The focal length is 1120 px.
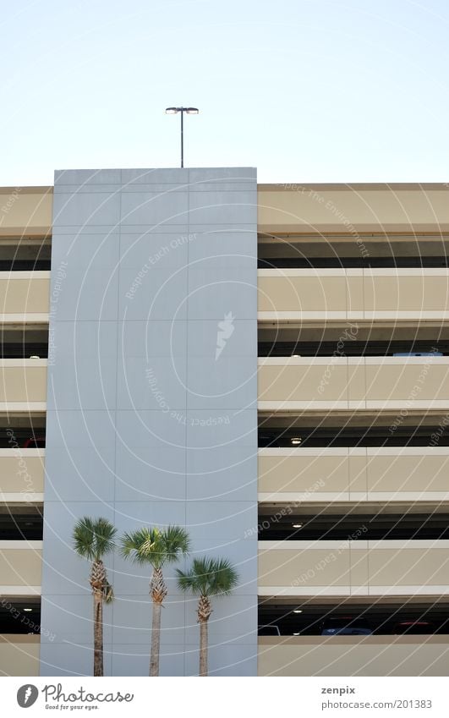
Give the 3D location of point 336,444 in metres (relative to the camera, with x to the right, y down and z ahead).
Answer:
(4.24, 3.25, 42.41)

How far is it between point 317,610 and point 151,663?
10.8m

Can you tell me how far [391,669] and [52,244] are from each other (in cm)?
1794

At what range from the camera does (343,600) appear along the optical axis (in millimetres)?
36500

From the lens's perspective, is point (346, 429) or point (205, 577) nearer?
point (205, 577)

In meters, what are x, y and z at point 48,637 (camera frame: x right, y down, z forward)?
(-5.56, 8.79, 35.25)

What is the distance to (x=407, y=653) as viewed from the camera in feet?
116

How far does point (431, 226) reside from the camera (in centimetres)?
3803

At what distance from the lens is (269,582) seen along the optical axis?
3566cm

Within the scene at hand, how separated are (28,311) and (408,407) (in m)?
13.1

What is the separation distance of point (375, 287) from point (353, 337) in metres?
3.12

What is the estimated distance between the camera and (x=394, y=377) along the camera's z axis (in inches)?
1455

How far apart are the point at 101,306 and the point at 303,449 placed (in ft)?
27.0

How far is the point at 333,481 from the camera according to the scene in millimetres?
36375

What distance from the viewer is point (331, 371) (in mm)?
36906

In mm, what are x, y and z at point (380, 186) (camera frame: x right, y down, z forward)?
(5294, -5869, 37969)

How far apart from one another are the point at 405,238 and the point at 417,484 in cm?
860

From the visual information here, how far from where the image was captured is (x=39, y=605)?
3997cm

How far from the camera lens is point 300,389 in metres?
36.8
